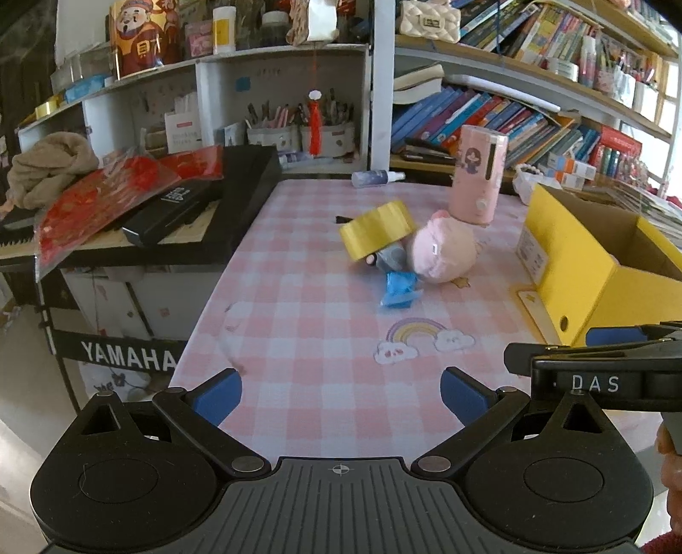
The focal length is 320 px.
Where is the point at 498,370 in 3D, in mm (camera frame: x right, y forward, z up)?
(148, 271, -72)

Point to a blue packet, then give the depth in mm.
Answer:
(398,289), 331 mm

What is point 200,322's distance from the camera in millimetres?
314

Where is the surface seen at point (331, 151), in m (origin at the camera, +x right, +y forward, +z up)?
(-0.029, 0.773, 0.371)

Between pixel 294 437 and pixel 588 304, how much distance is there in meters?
0.30

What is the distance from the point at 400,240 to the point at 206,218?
31.8 cm

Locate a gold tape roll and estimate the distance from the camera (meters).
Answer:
(377, 230), 0.347 meters

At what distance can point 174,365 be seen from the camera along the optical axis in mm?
778

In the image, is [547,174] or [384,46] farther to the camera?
[547,174]

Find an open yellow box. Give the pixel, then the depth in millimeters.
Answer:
[596,272], 237 millimeters

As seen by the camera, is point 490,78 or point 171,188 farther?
point 490,78

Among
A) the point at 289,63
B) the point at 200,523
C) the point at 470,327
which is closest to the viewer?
the point at 200,523

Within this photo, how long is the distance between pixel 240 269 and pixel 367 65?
517 mm

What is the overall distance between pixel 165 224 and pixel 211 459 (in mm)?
457

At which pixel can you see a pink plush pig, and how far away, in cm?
(443, 255), 32.5 cm

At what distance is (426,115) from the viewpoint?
2.116 ft

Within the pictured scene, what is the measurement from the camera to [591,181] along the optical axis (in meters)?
0.67

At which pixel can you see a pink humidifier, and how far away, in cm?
[479, 174], 45.8 cm

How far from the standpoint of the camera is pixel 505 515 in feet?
0.14

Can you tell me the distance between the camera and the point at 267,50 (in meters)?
0.54

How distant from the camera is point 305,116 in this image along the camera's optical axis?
73.6cm

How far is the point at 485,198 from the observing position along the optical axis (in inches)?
18.98

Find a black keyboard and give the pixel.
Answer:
[204,213]
